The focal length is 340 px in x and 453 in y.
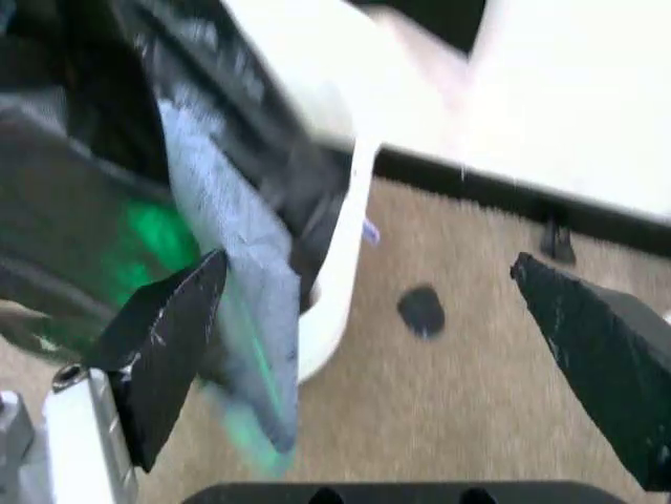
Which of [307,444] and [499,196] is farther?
[499,196]

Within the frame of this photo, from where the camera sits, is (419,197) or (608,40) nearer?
(608,40)

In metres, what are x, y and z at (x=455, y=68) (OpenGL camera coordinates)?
(0.174, 0.195, -0.473)

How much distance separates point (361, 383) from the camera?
0.439m

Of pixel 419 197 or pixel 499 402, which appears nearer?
pixel 499 402

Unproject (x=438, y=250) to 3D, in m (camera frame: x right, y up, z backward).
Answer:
(0.171, 0.005, -0.543)

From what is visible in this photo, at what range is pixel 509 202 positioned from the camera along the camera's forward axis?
1.842 feet

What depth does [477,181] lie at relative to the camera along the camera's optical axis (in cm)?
55.9

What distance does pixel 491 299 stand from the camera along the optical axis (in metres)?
0.502

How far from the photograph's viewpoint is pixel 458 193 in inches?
22.90

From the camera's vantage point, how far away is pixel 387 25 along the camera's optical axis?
18.40 inches

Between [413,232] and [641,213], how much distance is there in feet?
1.121

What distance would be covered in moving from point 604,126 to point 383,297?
345mm

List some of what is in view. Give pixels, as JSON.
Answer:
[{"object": "bag", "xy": [216, 201]}, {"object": "bin wall", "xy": [338, 268]}]

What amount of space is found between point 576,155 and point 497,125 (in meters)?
0.116

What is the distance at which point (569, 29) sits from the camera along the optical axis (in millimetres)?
402

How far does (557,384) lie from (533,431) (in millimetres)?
66

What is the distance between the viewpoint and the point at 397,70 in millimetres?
500
